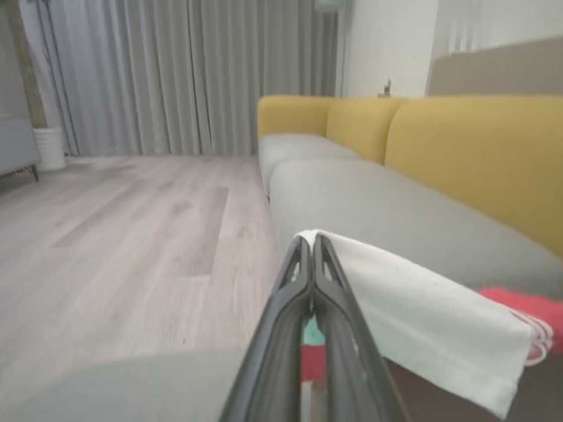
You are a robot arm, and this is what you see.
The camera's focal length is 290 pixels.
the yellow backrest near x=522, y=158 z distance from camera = 0.70 metres.
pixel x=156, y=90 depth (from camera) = 3.22 metres.
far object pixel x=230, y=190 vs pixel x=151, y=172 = Pixel x=151, y=172.
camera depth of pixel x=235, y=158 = 3.33 metres.
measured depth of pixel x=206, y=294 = 1.01 metres.
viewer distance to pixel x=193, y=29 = 3.06 metres.
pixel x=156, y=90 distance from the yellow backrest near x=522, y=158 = 3.39 metres.
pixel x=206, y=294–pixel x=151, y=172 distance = 2.01 metres.
